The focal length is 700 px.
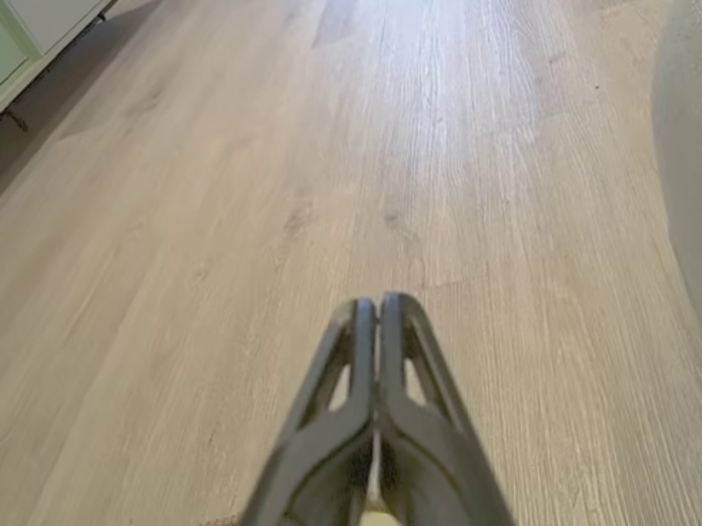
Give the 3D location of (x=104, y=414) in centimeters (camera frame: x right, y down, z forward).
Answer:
(-30.8, 18.9, 92.0)

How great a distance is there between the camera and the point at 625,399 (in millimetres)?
624

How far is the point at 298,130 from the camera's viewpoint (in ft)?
4.306

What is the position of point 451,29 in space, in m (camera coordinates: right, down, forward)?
(0.200, -0.463, 1.373)

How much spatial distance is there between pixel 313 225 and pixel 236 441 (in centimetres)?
36.2

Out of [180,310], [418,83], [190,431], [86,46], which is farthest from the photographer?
[86,46]

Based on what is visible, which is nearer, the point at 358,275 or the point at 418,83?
the point at 358,275

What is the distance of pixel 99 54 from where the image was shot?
240.3cm

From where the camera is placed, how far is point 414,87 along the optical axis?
1.247m

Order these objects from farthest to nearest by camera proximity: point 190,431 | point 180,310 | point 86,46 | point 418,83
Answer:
point 86,46
point 418,83
point 180,310
point 190,431

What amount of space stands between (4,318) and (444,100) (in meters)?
0.834

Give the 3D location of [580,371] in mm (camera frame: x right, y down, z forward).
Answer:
(213, 101, 665)

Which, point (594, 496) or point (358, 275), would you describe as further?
point (358, 275)

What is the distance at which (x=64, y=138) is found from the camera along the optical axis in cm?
185.7

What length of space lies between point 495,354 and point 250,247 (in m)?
0.471

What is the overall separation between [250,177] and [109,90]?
1.002 meters

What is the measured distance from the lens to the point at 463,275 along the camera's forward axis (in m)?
0.829

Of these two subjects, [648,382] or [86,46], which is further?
[86,46]

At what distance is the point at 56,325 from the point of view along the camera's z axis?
1.143 meters

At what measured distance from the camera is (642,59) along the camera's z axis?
1018 mm

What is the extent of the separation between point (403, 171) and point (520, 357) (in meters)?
0.424

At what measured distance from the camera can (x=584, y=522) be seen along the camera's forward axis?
1.845 ft

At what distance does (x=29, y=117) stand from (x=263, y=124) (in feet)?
3.647
